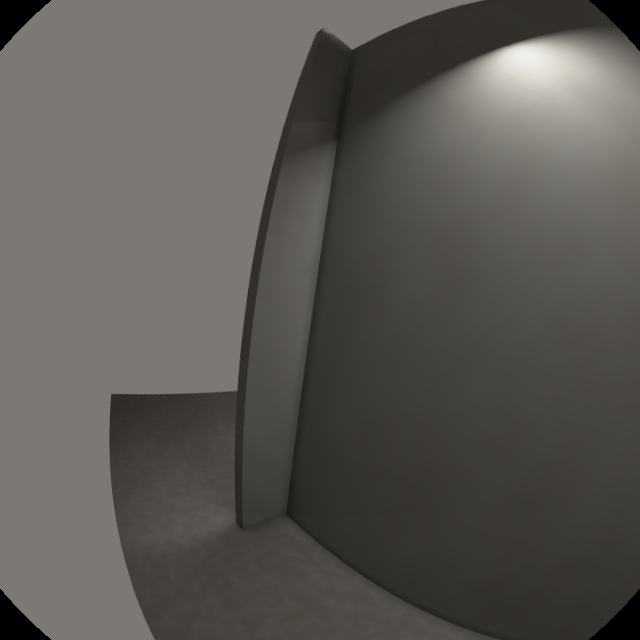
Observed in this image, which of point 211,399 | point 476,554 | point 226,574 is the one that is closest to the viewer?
point 476,554

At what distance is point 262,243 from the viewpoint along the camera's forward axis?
710 millimetres

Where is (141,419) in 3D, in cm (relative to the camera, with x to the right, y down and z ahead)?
(-125.1, 69.7, 135.9)

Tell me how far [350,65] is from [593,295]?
56.05 inches

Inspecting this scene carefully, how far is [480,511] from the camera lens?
0.38 m

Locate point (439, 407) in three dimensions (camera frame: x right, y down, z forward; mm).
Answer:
(276, 202, 512)

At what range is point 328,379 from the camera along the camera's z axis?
0.78 m

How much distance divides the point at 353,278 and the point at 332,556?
1.02 metres

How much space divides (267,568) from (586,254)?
125.7cm

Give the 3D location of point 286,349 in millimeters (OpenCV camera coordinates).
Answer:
(-107, 95, 799)

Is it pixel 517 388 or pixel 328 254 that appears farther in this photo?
pixel 328 254

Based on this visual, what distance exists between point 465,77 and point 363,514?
56.09 inches

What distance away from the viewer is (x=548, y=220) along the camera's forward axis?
0.34 meters

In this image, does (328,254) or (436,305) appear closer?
(436,305)

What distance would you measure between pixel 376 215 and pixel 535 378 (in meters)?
0.59

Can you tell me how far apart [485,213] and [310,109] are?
29.33 inches

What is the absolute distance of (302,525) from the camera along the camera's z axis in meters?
0.80

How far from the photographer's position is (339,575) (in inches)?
22.03

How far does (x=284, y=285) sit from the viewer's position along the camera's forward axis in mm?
765

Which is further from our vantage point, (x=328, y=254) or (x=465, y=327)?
(x=328, y=254)

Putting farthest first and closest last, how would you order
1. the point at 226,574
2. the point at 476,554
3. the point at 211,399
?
the point at 211,399 > the point at 226,574 > the point at 476,554

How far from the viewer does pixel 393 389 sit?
607mm

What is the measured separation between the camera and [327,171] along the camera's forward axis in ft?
2.70
